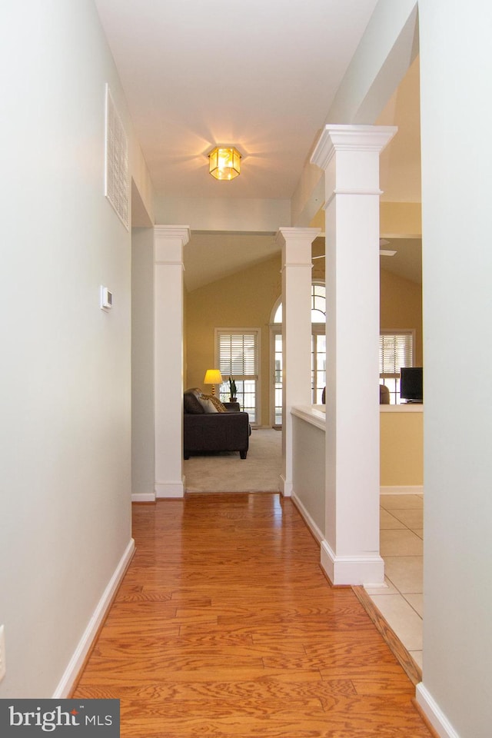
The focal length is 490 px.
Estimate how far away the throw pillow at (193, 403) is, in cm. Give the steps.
Edges: (193, 390), (193, 414)
Actual size ≈ 32.1 cm
Apparent size = 414 − 390 = 24 px
Depth = focal length × actual size / apparent size = 490 × 32.1 / 24 = 655.4 cm
